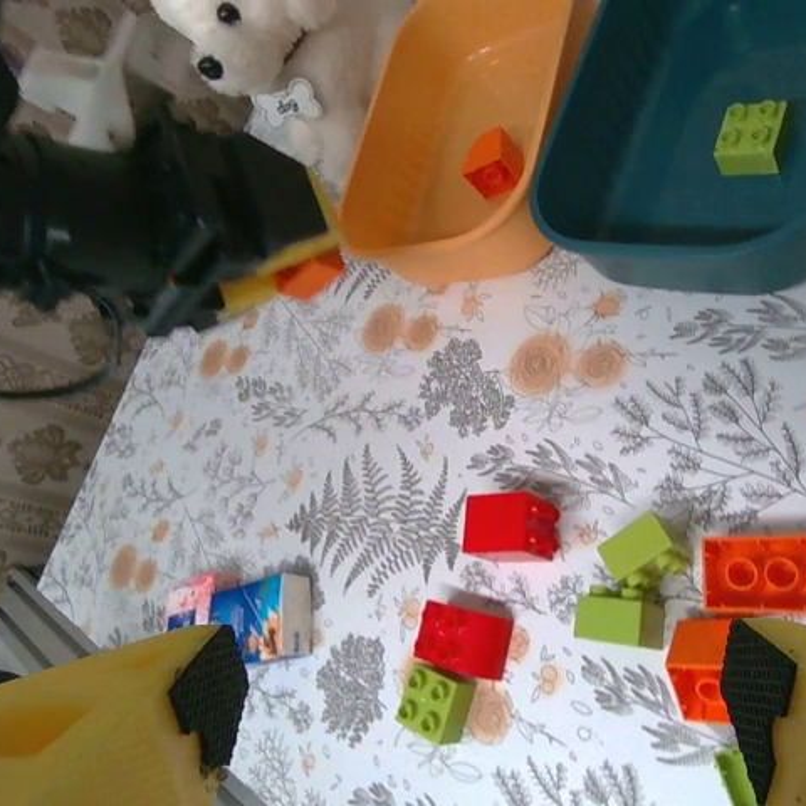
Prompt: If this photo were flipped top-to-bottom, which side of the lime-green brick at 615,617 would the orange lego at 753,571 be on: left or right? Answer in JSON.
Response: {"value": "right"}

Prompt: If I put my fingers on the left side of the orange lego at 753,571, from the camera's view, are they between the orange lego at 753,571 and the lime-green brick at 615,617? Answer in JSON.
Response: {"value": "yes"}

Prompt: Turned upside down, would this picture show the orange brick at 697,647 on the gripper's left? Answer in JSON.
Response: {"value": "yes"}

